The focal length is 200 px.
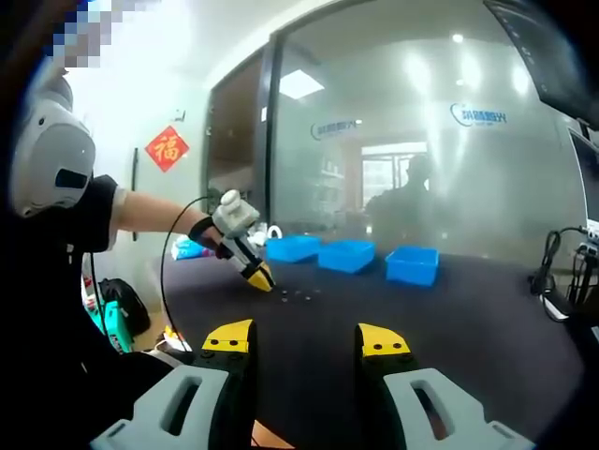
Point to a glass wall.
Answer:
(402, 122)

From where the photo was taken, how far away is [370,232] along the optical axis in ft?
2.549

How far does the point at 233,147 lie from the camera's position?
140.0cm

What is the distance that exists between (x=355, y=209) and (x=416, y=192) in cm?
26.5

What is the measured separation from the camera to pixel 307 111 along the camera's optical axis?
878 mm

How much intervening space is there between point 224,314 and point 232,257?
0.110 metres

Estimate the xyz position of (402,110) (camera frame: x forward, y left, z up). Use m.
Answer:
(0.611, -0.364, 0.473)

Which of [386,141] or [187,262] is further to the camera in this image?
[386,141]

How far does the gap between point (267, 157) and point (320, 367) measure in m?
1.054

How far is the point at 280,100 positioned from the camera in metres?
0.977

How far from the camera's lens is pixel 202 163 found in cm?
161.2

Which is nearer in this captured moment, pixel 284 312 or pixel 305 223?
pixel 284 312

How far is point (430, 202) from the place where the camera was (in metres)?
0.613

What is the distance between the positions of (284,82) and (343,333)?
1261 millimetres

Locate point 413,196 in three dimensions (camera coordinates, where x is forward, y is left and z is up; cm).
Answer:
(65.1, -37.8, 12.7)

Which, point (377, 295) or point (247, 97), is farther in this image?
point (247, 97)

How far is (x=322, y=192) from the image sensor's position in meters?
0.892

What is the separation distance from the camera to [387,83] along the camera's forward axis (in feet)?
2.023
